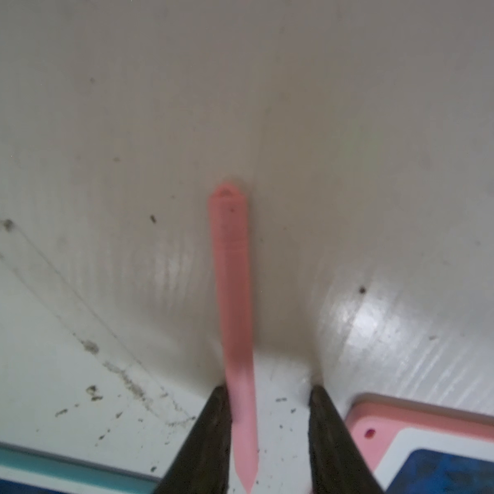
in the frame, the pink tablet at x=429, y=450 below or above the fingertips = Below
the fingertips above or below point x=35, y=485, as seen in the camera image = Above
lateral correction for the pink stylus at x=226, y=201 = 0.4 inches to the left
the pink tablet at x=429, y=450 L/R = Right
